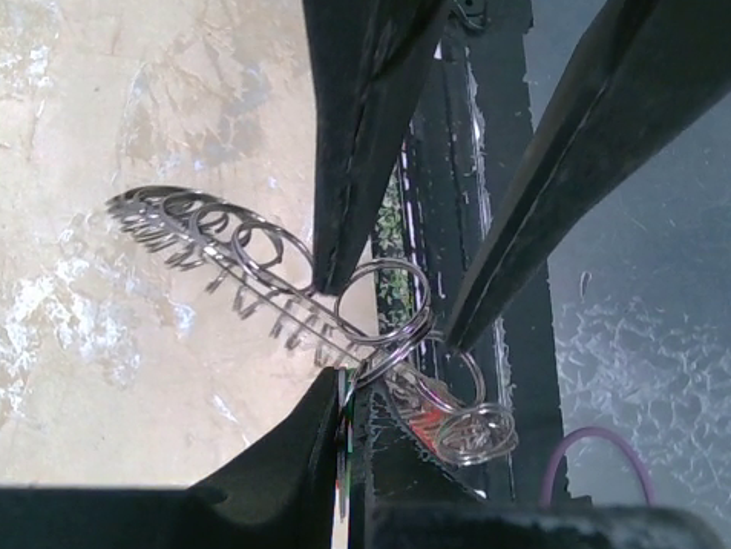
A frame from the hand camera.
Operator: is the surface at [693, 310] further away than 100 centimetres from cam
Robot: No.
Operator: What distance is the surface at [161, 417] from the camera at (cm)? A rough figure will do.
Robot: Approximately 42 centimetres.
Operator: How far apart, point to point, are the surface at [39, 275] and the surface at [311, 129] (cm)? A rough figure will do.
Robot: Approximately 22 centimetres.
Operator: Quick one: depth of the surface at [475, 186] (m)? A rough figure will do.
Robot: Approximately 0.48 metres.
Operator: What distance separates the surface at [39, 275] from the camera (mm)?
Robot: Approximately 414 millimetres.
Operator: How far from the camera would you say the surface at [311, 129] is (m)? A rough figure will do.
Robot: Approximately 0.46 metres.
